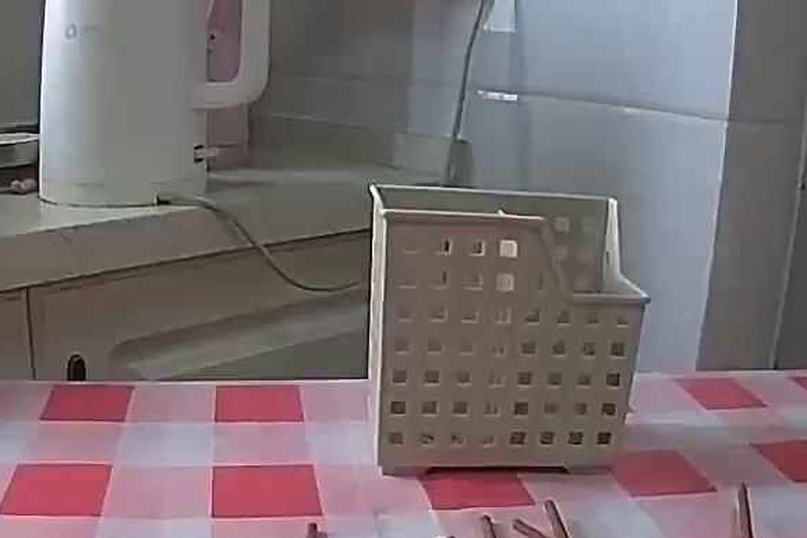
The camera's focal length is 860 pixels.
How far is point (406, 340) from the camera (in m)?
0.444
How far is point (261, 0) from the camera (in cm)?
66.6
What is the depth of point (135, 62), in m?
0.638
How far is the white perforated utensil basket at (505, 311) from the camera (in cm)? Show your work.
Actual span ≈ 14.5 cm
Opposite edges: (371, 330), (639, 336)
Apparent span = √((639 − 371)² + (336 − 330)²) = 268 px
Depth = focal length × actual span ÷ apparent span = 860 × 14.5 ÷ 268 = 46.5 cm
